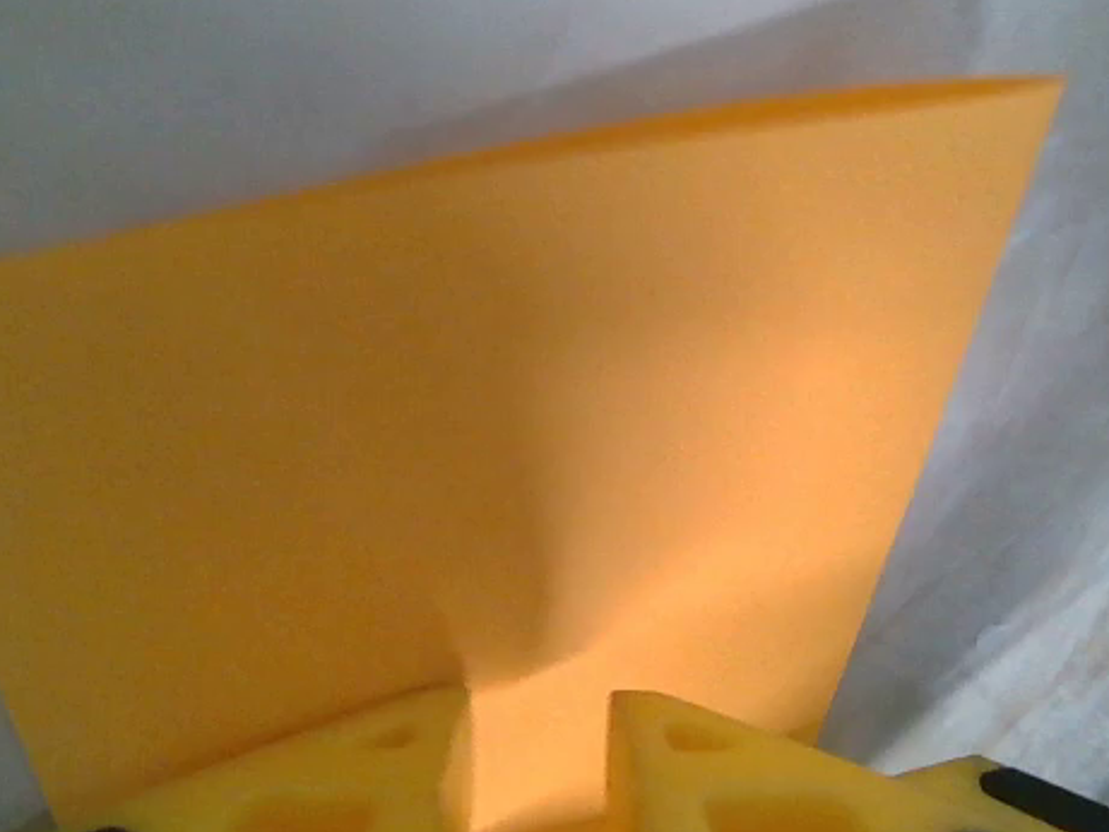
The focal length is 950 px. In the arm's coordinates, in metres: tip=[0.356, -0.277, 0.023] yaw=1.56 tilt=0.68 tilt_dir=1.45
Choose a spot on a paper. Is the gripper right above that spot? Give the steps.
Paper: at (561, 419)
Spot straight below the gripper: (510, 704)
Error right in the picture ≈ 0.005 m
Error up in the picture ≈ 0.033 m
Picture right, in the arm's axes = (cos(yaw), sin(yaw)) = (cos(1.56), sin(1.56)) = (0.011, 1.000)
Picture up, in the arm's axes = (-sin(yaw), cos(yaw)) = (-1.000, 0.011)
Move = error right * picture right + error up * picture up = 0.005 * (0.011, 1.000) + 0.033 * (-1.000, 0.011) = (-0.033, 0.005) m
Goal = tip + move = (0.356, -0.277) + (-0.033, 0.005) = (0.323, -0.272) m
Length of the move = sqrt((-0.033)^2 + 0.005^2) = 0.033 m
Lined up (within 0.02 m)? 0.033 >= 0.02, so no
